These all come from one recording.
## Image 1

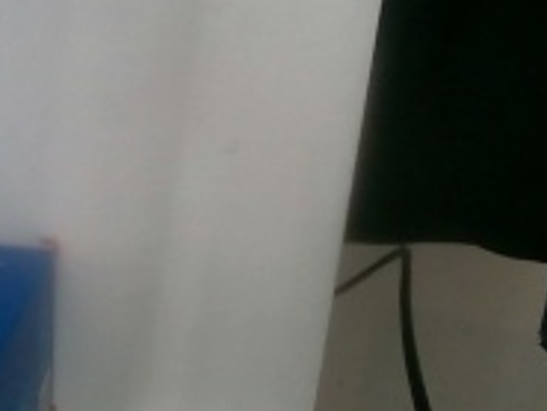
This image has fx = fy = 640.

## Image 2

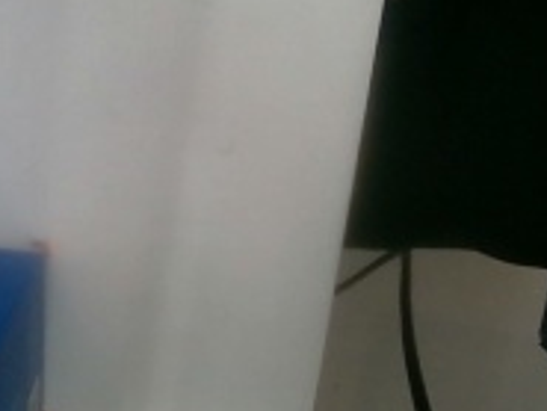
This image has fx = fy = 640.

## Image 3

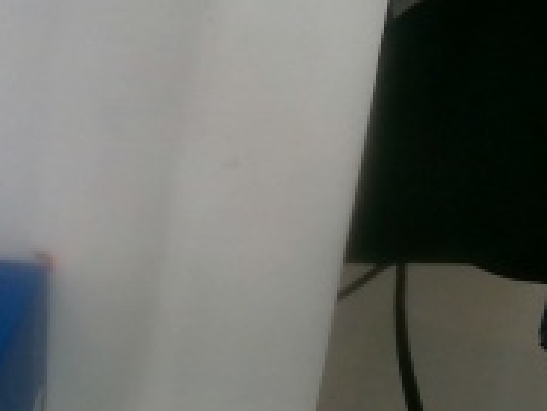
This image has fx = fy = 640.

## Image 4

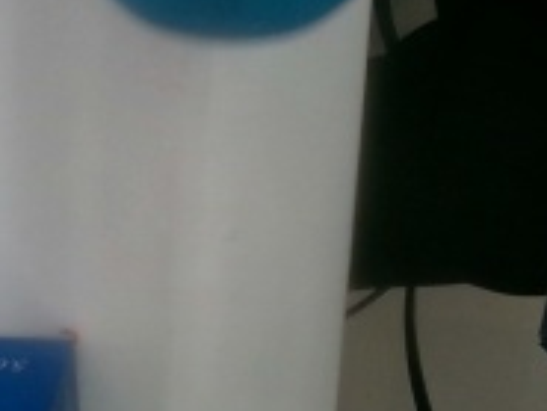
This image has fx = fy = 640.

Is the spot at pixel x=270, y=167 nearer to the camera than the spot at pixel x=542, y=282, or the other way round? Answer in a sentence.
Between the spot at pixel x=542, y=282 and the spot at pixel x=270, y=167, the one more in the foreground is the spot at pixel x=270, y=167.
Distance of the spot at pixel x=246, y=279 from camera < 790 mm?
Yes
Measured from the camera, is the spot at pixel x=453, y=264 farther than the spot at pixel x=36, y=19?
Yes
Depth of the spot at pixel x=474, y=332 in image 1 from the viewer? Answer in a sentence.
The camera is separated from the spot at pixel x=474, y=332 in image 1 by 1139 mm.
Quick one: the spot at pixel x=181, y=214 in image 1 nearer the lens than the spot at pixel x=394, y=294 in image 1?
Yes
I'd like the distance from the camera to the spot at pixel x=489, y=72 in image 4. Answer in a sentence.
The scene depth at the spot at pixel x=489, y=72 in image 4 is 454 mm.
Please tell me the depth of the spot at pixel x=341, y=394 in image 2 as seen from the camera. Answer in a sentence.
The estimated depth of the spot at pixel x=341, y=394 in image 2 from the camera is 1119 mm.
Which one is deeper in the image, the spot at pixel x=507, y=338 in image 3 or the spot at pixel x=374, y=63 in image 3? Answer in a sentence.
Of the spot at pixel x=374, y=63 in image 3 and the spot at pixel x=507, y=338 in image 3, the camera is farther from the spot at pixel x=507, y=338 in image 3.
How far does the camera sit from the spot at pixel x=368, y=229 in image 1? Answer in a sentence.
The depth of the spot at pixel x=368, y=229 in image 1 is 476 mm.
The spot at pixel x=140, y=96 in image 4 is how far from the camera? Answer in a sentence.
The spot at pixel x=140, y=96 in image 4 is at a depth of 305 mm.
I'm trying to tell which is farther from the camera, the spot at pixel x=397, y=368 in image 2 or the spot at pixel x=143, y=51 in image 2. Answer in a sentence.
Given the spot at pixel x=397, y=368 in image 2 and the spot at pixel x=143, y=51 in image 2, the farther one from the lens is the spot at pixel x=397, y=368 in image 2.
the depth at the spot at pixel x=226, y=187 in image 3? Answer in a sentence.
Looking through the camera, the spot at pixel x=226, y=187 in image 3 is about 308 mm away.
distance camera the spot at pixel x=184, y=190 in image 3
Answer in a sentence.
Judging by eye, the spot at pixel x=184, y=190 in image 3 is 305 mm from the camera.
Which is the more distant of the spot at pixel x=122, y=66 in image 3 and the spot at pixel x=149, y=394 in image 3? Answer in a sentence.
Of the two, the spot at pixel x=122, y=66 in image 3 and the spot at pixel x=149, y=394 in image 3, the farther is the spot at pixel x=149, y=394 in image 3.
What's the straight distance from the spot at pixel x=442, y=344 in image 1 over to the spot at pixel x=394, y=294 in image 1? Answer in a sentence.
The real-world distance between the spot at pixel x=442, y=344 in image 1 and the spot at pixel x=394, y=294 in image 1 is approximately 130 mm.
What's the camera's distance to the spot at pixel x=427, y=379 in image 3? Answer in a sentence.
The distance from the camera to the spot at pixel x=427, y=379 in image 3 is 1140 mm.
